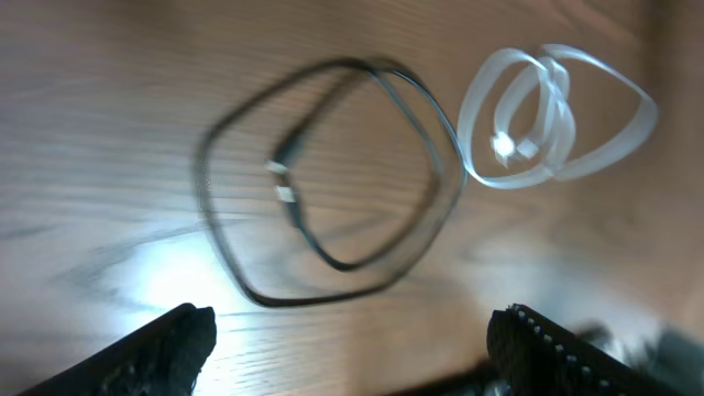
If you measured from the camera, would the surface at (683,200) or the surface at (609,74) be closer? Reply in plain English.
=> The surface at (609,74) is nearer the lens.
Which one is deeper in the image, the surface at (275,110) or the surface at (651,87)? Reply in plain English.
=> The surface at (651,87) is the more distant one.
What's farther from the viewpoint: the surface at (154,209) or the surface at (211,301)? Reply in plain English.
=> My answer is the surface at (211,301).
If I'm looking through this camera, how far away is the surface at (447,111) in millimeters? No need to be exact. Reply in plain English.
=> Around 287 mm.
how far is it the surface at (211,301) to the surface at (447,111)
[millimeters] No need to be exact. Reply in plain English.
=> Roughly 226 mm.
